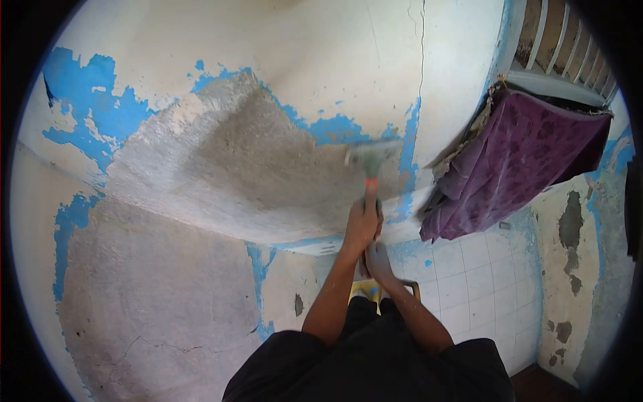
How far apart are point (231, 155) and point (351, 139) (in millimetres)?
214

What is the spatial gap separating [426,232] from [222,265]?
34.23 inches

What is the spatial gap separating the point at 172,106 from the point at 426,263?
1973 mm

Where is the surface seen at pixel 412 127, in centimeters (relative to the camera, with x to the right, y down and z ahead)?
(14.7, -13.9, 31.3)

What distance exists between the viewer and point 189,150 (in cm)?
29.1

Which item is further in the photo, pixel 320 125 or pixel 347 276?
pixel 347 276

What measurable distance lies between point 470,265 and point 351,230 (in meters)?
1.816

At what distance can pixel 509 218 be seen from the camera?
1.517m

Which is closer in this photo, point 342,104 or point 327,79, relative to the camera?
point 327,79

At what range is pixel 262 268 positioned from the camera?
106.6 centimetres

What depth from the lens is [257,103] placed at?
23.6 centimetres

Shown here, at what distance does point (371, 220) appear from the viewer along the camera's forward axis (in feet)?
1.212

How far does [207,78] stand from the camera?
0.572ft

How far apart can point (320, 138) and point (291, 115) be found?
0.244 feet

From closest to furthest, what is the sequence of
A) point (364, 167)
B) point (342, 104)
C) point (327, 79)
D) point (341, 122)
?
point (327, 79) < point (342, 104) < point (341, 122) < point (364, 167)

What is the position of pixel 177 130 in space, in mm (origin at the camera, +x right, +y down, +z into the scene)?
(-228, -120, 237)

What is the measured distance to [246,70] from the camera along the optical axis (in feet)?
0.598

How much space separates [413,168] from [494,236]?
6.064 feet

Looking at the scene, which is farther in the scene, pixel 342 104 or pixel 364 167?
pixel 364 167

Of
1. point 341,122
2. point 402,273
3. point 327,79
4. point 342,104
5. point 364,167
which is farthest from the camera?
point 402,273

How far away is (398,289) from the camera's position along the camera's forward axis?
405mm

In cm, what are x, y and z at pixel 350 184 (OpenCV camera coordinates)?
(6.1, -6.1, 52.5)

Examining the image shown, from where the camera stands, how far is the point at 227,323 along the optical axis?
27.32 inches
